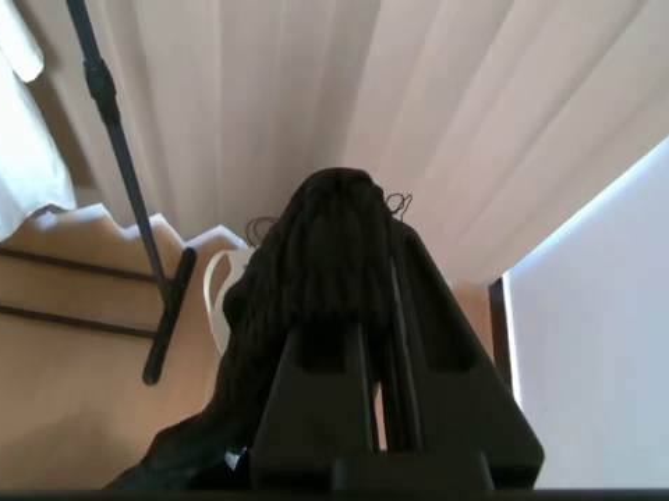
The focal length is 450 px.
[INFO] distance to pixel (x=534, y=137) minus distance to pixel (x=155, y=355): -25.9 cm
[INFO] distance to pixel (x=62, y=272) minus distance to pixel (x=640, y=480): 44.8 cm
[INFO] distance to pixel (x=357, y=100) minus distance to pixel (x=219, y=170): -24.6 cm
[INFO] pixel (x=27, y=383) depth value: 112.1 cm
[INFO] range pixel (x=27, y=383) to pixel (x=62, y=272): 31.1 cm
